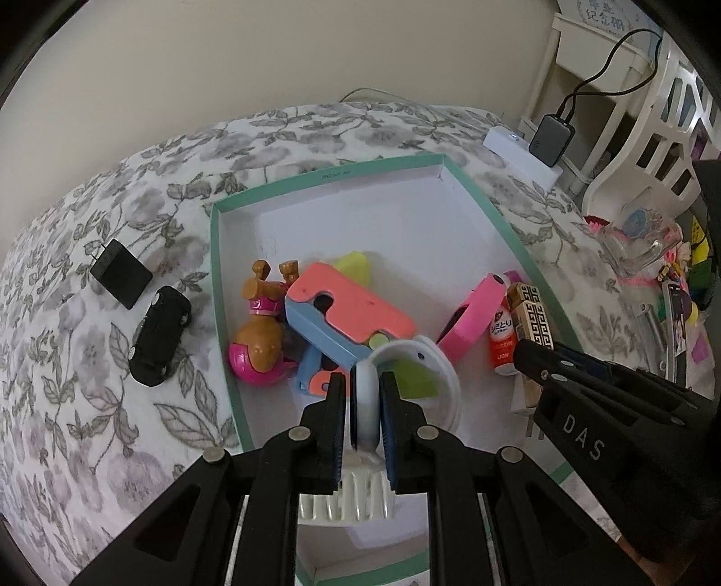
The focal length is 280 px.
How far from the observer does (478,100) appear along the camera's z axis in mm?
381

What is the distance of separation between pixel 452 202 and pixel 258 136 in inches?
10.48

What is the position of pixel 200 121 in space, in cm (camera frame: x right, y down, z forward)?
(-26.7, -31.7, 32.8)

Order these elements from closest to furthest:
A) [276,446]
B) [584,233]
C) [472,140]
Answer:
[276,446] → [584,233] → [472,140]

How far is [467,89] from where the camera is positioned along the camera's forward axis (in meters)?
0.361

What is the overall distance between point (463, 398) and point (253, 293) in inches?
5.75

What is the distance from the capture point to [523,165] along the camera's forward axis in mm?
287

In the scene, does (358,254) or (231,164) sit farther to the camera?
(231,164)

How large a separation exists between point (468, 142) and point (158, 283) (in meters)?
0.410

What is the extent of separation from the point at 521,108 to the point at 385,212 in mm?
479

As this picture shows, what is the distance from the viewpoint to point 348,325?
14.3 cm

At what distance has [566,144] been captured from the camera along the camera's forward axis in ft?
0.728

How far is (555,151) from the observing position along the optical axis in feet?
0.788

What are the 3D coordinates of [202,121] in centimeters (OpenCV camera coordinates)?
(-26.4, -31.6, 33.0)

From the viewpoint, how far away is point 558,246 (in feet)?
0.778

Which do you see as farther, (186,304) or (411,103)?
(411,103)

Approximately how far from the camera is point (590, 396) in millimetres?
67
